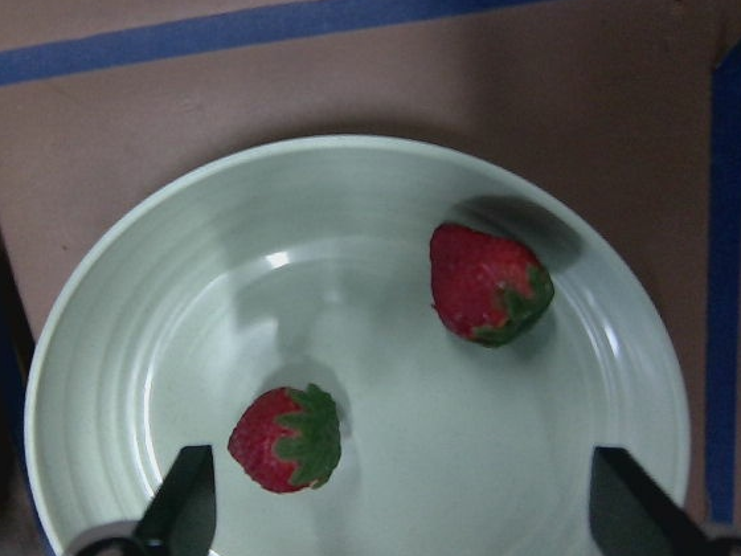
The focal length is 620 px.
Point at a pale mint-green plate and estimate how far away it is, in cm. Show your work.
Location: (271, 269)
Opposite edges: (36, 358), (675, 358)
Span in the image = 675 - 36 = 639 px
Physical span ≈ 18.2 cm
Depth = focal length * physical span / span in the image = 620 * 18.2 / 639 = 17.7 cm
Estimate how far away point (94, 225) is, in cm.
19.8
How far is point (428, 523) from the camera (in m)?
0.21
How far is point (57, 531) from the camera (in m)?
0.20
